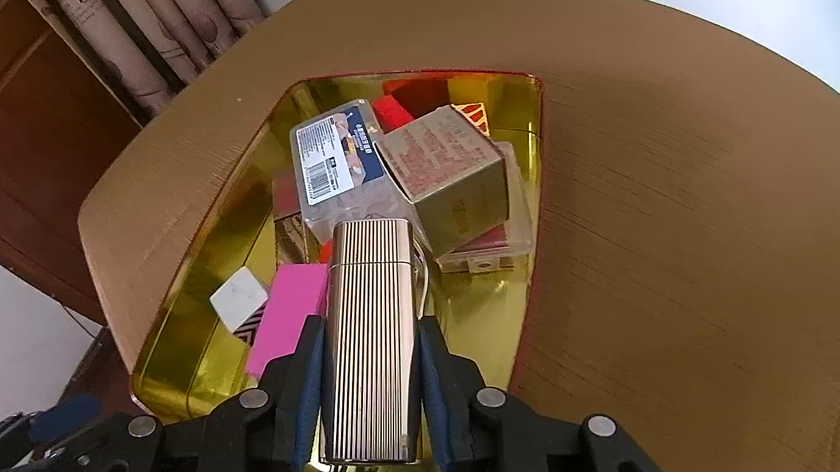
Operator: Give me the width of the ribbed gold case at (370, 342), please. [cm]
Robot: 2.4 centimetres.
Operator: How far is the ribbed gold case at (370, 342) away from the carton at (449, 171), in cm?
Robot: 7.5 centimetres.
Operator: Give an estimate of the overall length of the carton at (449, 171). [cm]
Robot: 5.9 centimetres.
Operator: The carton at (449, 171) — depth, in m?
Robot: 0.142 metres.
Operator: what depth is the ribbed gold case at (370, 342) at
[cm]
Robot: 9.9 centimetres.
